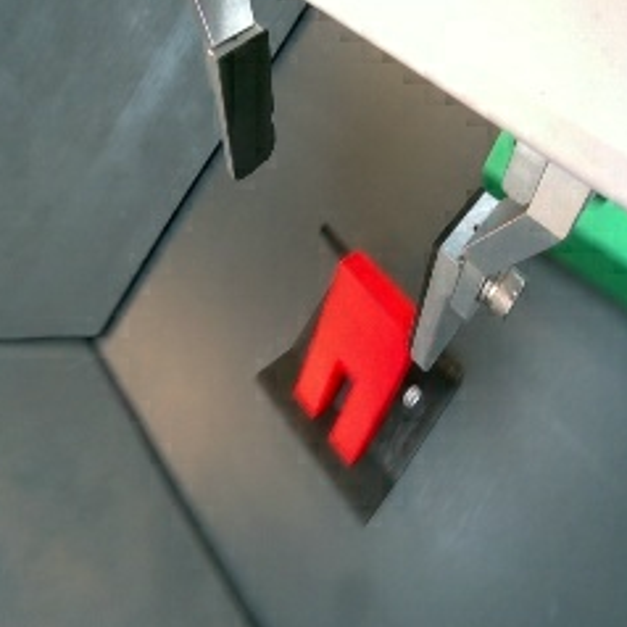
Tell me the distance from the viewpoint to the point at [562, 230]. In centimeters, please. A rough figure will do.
9
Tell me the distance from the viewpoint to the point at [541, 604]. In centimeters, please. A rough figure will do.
28
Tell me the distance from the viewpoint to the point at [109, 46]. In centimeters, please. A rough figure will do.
37
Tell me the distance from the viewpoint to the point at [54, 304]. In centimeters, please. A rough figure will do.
41
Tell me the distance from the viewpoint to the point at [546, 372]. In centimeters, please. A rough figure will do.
30
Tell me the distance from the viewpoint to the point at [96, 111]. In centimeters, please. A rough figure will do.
38
